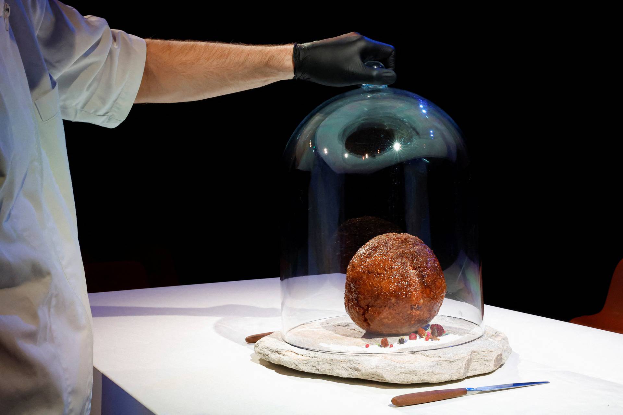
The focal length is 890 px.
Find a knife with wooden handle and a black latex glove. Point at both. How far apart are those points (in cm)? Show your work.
Knife with wooden handle: at (452, 393), depth ≈ 109.3 cm
Black latex glove: at (344, 62), depth ≈ 143.0 cm
Gap across the image ≈ 48.0 cm
Depth gap = 143.0 - 109.3 = 33.7 cm
Total distance = sqrt(gap across the image^2 + depth gap^2) = sqrt(48.0^2 + 33.7^2) = 58.6 cm
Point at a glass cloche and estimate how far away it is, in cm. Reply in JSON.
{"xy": [373, 199], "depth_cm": 140.3}
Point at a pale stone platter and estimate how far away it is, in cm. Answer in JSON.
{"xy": [393, 363], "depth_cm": 115.5}
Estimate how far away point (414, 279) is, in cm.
126.0
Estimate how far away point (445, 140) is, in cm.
140.3
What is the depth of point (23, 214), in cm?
105.7
